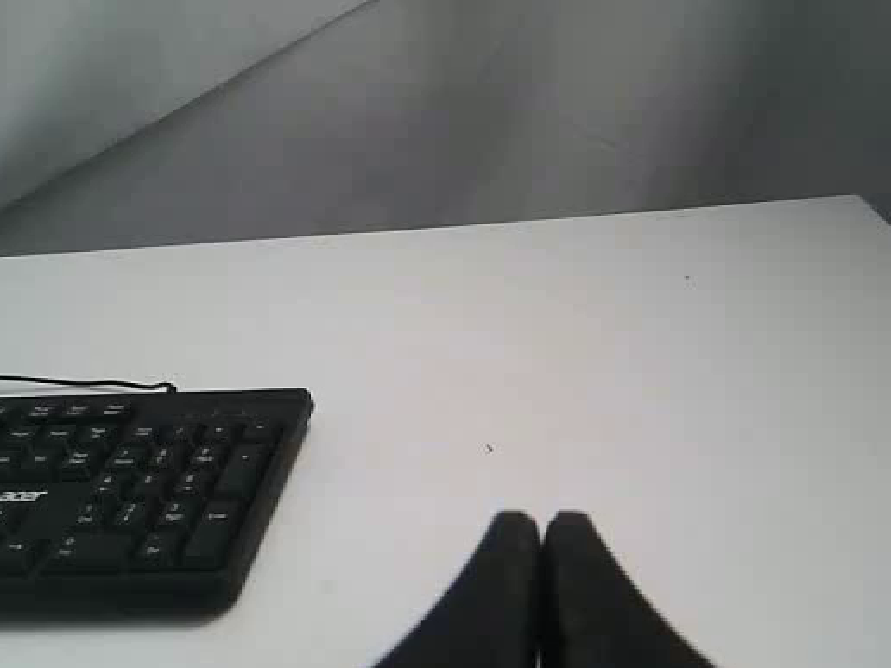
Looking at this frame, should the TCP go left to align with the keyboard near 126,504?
Yes
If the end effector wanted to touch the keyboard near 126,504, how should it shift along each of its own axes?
17.7 cm to the left, 11.0 cm down and 23.7 cm forward
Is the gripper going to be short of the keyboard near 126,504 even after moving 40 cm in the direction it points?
No
